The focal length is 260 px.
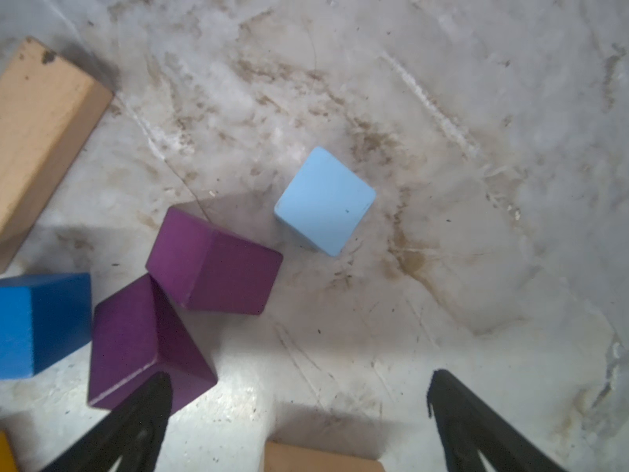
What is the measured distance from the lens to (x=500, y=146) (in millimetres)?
145

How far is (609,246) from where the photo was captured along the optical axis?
156 millimetres

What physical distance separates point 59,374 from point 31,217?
6.5 cm

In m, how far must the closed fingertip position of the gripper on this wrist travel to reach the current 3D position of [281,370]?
0.04

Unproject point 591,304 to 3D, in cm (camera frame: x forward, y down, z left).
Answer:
(15.5, 3.5, -15.4)

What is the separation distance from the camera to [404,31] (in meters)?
0.14

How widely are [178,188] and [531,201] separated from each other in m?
0.18

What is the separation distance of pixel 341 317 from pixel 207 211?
8.1 centimetres

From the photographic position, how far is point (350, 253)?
0.13 m

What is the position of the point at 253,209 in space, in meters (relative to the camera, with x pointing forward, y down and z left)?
(0.126, -0.012, 0.029)

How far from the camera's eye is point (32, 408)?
0.11 meters

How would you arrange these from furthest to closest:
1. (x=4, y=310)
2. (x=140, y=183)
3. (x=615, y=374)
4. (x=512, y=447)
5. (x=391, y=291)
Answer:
(x=615, y=374)
(x=391, y=291)
(x=140, y=183)
(x=4, y=310)
(x=512, y=447)

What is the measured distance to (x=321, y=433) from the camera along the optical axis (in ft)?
0.43

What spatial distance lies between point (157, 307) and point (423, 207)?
0.434ft

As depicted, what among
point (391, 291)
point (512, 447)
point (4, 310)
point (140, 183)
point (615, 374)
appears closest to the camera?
point (512, 447)

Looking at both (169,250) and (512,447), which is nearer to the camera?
(512,447)

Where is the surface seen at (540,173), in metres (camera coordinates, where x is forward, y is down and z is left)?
(0.149, -0.031, -0.122)

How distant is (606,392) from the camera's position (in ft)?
0.52

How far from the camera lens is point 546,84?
149mm

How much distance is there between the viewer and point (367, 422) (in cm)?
13.6

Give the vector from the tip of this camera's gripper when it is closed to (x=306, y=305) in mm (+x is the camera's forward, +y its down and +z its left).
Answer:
(35, -18, 0)

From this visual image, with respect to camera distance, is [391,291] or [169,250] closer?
[169,250]

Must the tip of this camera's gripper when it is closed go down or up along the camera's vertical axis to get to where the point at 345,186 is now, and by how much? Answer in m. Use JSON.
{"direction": "up", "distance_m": 0.068}

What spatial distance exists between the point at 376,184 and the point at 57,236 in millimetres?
148

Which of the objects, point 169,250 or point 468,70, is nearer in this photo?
point 169,250

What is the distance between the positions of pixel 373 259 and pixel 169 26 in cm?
14.1

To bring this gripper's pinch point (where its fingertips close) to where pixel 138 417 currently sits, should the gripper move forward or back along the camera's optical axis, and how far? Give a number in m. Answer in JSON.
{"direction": "back", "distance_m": 0.020}
